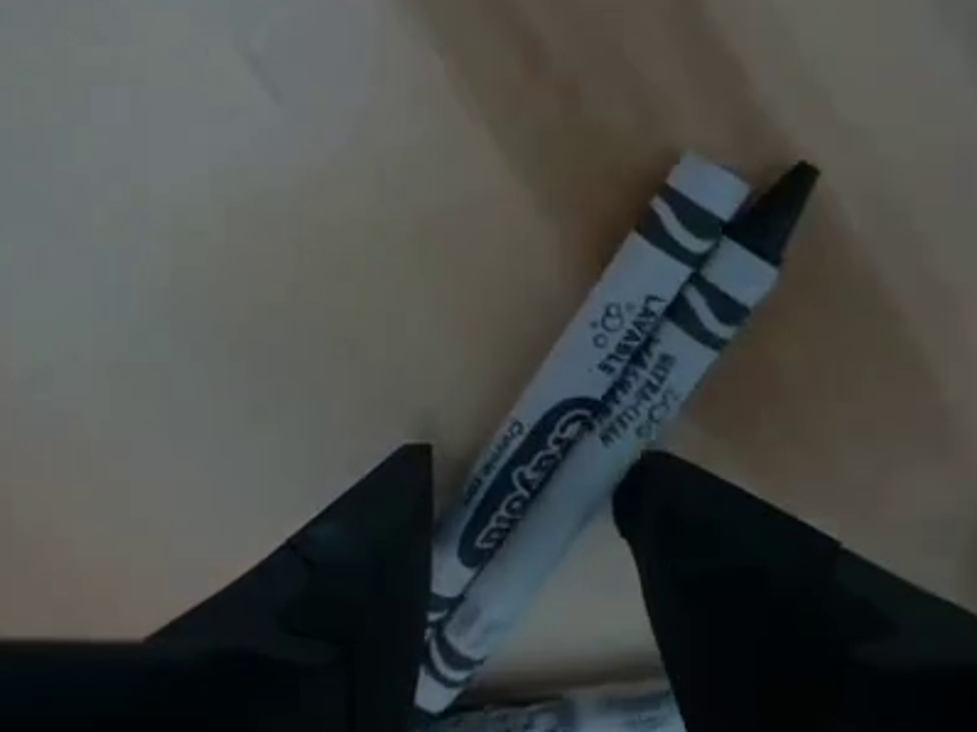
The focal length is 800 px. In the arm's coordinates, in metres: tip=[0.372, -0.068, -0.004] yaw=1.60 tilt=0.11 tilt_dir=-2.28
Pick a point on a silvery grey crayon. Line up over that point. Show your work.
Silvery grey crayon: pixel (617, 408)
Spot straight below the gripper: (531, 469)
Gap right in the picture ≈ 0.010 m
Gap up in the picture ≈ 0.012 m
Picture right, in the arm's axes = (cos(yaw), sin(yaw)) = (cos(1.60), sin(1.60)) = (-0.029, 1.000)
Picture up, in the arm's axes = (-sin(yaw), cos(yaw)) = (-1.000, -0.029)
Move = gap right × picture right + gap up × picture up = 0.010 × (-0.029, 1.000) + 0.012 × (-1.000, -0.029) = (-0.012, 0.010) m
Goal = tip + move = (0.372, -0.068) + (-0.012, 0.010) = (0.360, -0.058) m
Length of the move = √((-0.012)² + 0.010²) = 0.016 m
Lined up already (within 0.02 m)? 0.016 < 0.02, so yes
